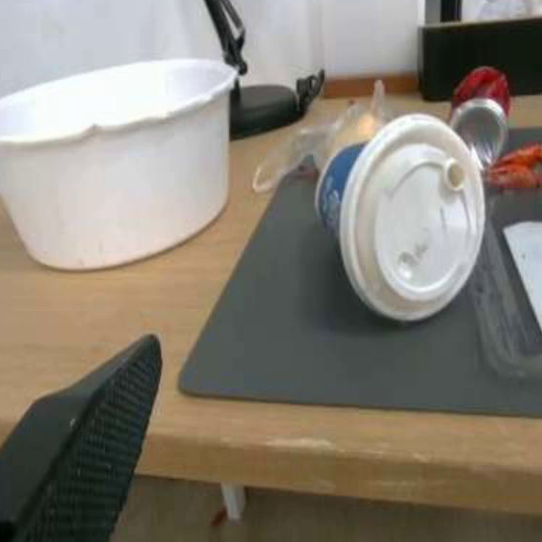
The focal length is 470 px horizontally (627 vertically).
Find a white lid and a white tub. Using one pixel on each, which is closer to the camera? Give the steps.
White lid: at (414, 214), depth ≈ 26.0 cm
White tub: at (106, 161), depth ≈ 34.3 cm
Depths: 26.0 < 34.3
Closer to the camera: white lid
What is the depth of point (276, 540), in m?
1.109
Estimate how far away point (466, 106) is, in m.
0.426
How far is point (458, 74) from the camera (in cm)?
65.9
